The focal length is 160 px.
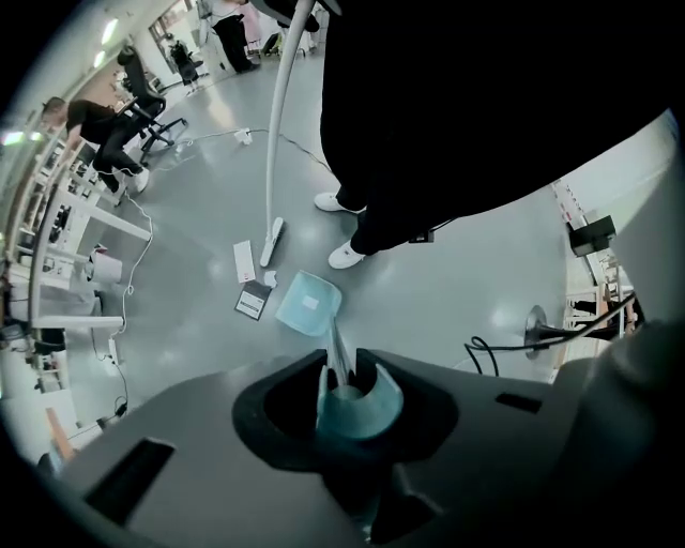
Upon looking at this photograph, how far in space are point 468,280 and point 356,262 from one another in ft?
2.376

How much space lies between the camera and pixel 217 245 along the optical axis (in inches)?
30.49

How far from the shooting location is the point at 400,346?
2.527 feet

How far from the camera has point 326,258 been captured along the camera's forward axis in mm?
816

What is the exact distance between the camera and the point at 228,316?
0.723 meters

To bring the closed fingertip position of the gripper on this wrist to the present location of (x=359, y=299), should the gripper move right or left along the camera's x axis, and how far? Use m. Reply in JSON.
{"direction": "right", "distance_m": 0.075}

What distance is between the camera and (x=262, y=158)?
88.9cm

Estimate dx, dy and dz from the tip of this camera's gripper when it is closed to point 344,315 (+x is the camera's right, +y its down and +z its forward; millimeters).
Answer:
(0, 155, 665)

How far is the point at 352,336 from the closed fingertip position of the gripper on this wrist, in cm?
70.3

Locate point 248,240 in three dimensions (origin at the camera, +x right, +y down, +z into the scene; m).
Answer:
(-0.507, -0.177, 0.796)

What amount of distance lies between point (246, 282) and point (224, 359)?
438 mm

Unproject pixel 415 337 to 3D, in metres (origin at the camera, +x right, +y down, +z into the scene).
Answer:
(0.390, 0.346, 0.783)

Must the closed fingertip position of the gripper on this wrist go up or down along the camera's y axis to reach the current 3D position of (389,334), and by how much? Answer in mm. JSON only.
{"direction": "down", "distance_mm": 261}

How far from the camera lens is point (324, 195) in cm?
82.4

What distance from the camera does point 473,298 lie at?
33.47 inches

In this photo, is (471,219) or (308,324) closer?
(308,324)

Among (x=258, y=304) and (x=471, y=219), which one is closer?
(x=258, y=304)

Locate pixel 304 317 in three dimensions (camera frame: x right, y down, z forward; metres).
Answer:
(-0.185, 0.217, 0.758)

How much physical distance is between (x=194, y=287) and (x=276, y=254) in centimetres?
53.5

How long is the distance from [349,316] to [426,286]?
17.98 inches

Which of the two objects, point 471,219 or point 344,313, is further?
point 471,219

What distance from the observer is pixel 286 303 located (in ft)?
2.498

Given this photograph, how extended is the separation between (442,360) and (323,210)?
1.089 m

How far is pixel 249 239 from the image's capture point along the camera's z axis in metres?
0.797

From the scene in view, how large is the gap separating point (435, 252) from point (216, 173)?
4.997 ft
